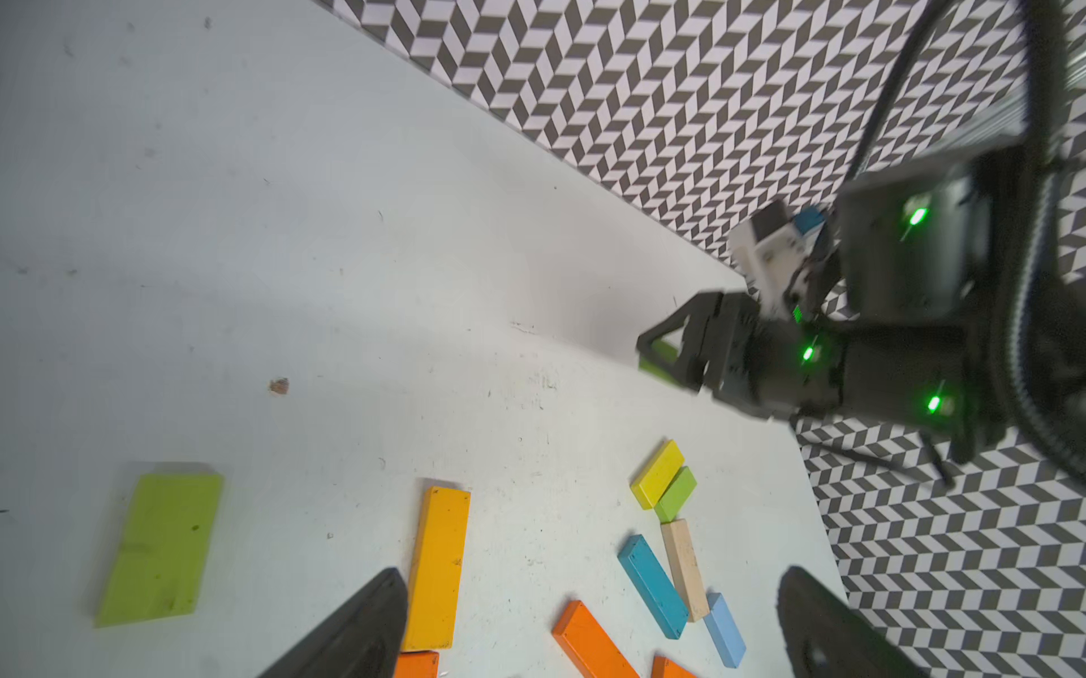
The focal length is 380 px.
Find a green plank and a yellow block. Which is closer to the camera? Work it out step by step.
Green plank: pixel (153, 587), depth: about 17.3 cm
Yellow block: pixel (443, 521), depth: about 25.8 cm
Comparison: 17.3 < 25.8
Answer: green plank
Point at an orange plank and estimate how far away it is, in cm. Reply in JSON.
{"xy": [586, 643], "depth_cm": 29.5}
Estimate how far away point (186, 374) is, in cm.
21.3
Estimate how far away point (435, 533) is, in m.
0.252
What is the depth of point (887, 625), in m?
0.620
